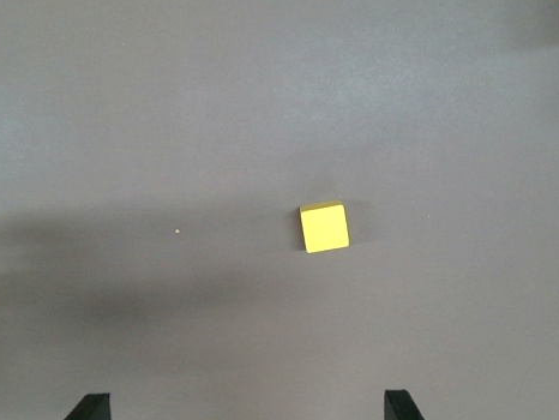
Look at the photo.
Say which is more distant from the camera: the block at pixel [324, 229] or pixel [400, 403]. Tell me briefly. The block at pixel [324, 229], by depth.
Estimate the distance that separates pixel [42, 141] and the block at pixel [324, 229]. [mm] Roughly is fine. Tell me briefly. Around 362 mm.
From the viewpoint of this shot, is pixel [42, 141] under 300 mm away? Nope
